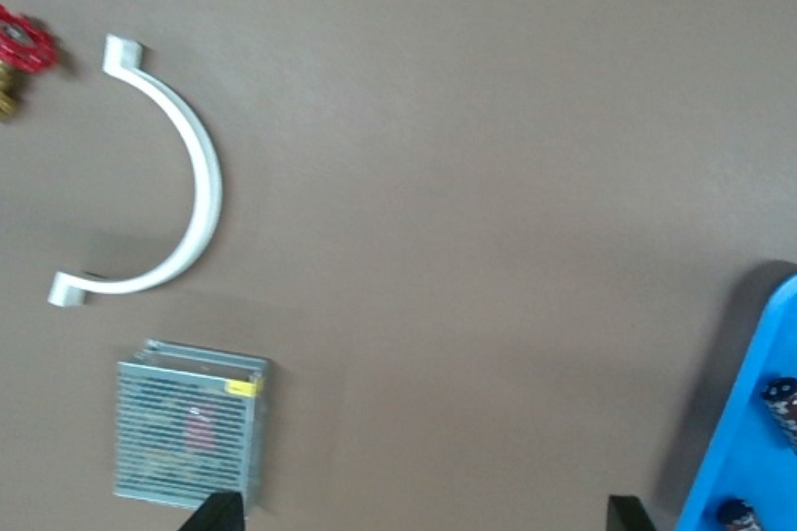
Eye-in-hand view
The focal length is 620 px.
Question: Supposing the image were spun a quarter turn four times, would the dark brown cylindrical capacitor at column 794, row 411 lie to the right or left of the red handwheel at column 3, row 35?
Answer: Right

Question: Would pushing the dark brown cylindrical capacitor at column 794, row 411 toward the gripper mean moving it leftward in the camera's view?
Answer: Yes

